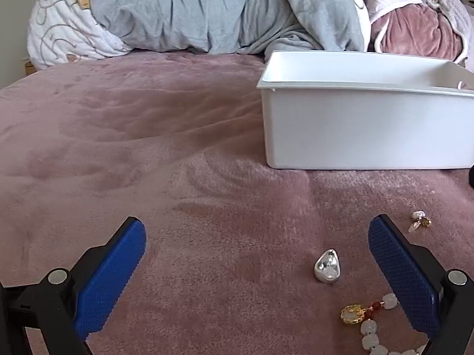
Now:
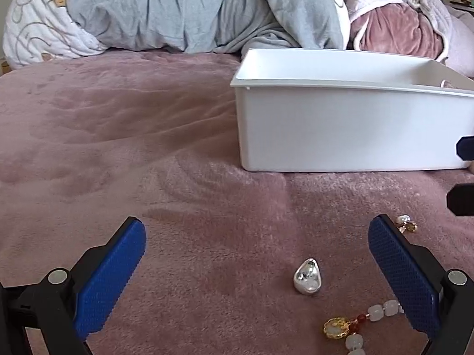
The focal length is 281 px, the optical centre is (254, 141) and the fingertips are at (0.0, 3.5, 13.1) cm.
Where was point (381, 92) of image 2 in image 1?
[400, 93]
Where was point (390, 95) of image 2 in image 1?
[409, 96]
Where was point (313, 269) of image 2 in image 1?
[332, 259]
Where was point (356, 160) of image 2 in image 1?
[376, 159]
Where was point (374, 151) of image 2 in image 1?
[393, 150]
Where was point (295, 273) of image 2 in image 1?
[316, 262]
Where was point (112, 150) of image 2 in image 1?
[141, 148]
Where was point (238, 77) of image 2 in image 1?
[263, 79]
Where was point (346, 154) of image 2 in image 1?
[366, 152]
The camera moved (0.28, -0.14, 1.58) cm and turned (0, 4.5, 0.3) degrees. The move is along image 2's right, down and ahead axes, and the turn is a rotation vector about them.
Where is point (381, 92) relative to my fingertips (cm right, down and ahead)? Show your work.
In image 1: (400, 93)
Lens distortion: too large to triangulate
Depth ≈ 23.2 cm
Right of the camera ≈ 11.4 cm
Down from the camera ≈ -4.4 cm
From the fingertips = (right, down, depth) - fingertips = (11.4, -4.4, 23.2) - (0.0, 3.5, 13.1) = (11.4, -7.9, 10.1) cm
Would the fingertips close on that exact spot? no
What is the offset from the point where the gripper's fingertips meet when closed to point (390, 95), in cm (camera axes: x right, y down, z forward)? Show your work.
In image 1: (409, 96)
Lens distortion: too large to triangulate
Depth ≈ 23.3 cm
Right of the camera ≈ 12.4 cm
Down from the camera ≈ -4.2 cm
From the fingertips = (right, down, depth) - fingertips = (12.4, -4.2, 23.3) - (0.0, 3.5, 13.1) = (12.4, -7.7, 10.2) cm
Would the fingertips close on that exact spot? no
